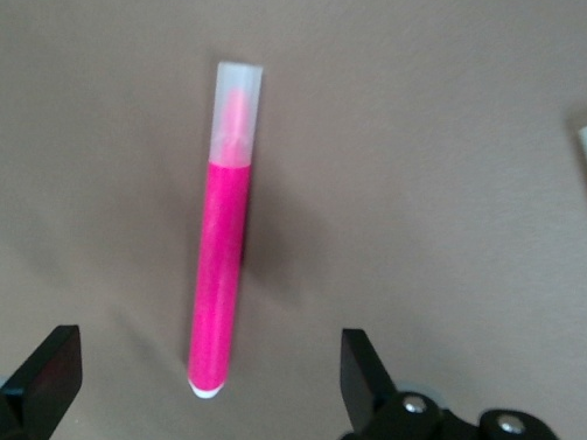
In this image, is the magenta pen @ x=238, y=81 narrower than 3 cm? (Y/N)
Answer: Y
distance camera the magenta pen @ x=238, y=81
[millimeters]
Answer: About 160 mm
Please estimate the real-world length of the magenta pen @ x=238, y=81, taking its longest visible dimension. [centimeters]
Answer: About 13.2 cm
